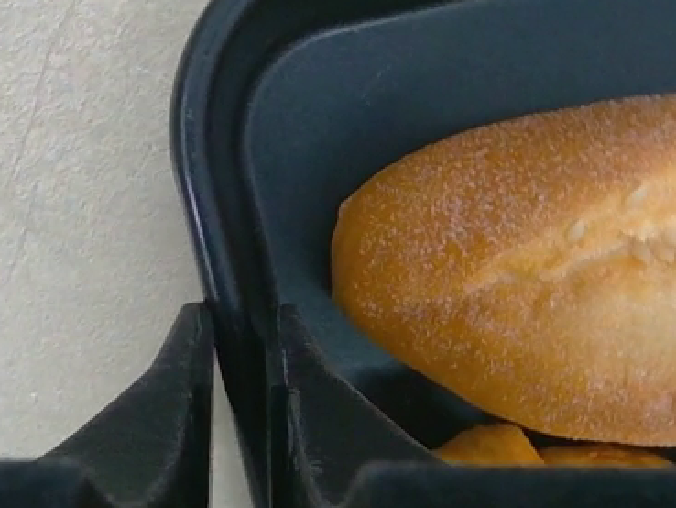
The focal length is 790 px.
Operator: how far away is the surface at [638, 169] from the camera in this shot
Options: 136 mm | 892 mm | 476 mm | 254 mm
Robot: 136 mm
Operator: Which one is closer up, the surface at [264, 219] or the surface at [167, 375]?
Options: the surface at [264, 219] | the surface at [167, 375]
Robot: the surface at [167, 375]
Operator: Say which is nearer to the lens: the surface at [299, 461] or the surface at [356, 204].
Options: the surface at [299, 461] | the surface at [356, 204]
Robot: the surface at [299, 461]
